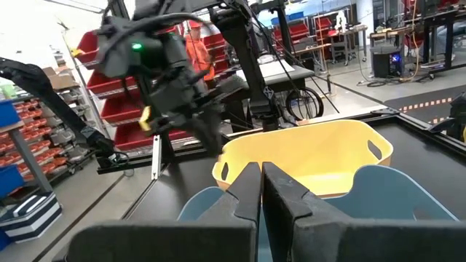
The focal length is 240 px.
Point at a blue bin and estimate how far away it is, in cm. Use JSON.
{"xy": [10, 117], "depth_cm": 262.8}
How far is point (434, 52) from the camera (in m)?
4.006
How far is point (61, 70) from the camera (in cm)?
365.1
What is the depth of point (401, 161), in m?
0.525
